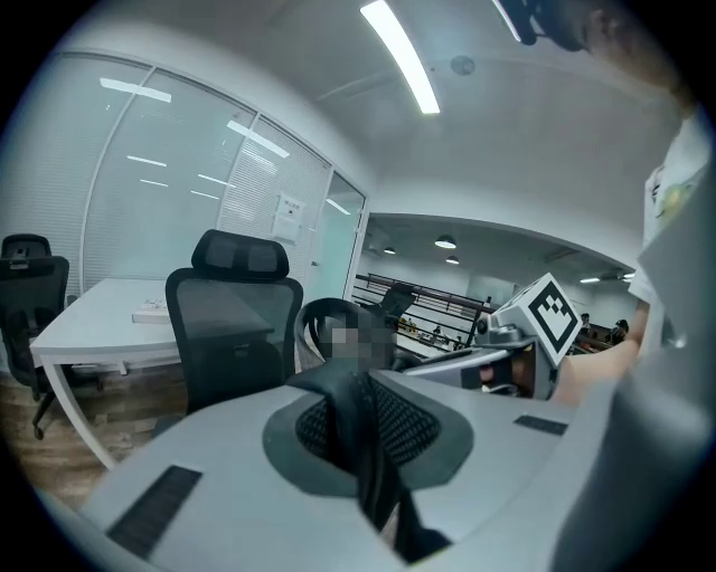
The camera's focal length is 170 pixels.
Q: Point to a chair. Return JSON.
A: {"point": [229, 325]}
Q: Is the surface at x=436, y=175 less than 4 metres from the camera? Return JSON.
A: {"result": true}
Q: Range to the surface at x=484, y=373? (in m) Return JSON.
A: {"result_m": 0.11}
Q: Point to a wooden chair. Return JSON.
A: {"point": null}
